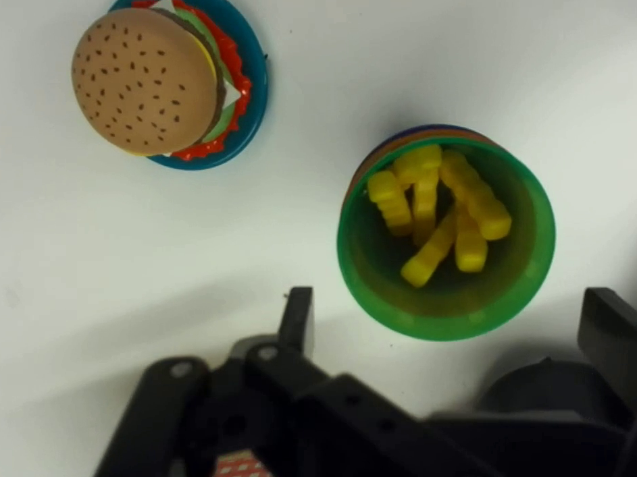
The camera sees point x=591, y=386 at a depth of 27.6 centimeters.
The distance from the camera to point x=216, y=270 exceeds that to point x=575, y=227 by 4.7 centimeters.
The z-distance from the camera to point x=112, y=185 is 32.1 centimeters.
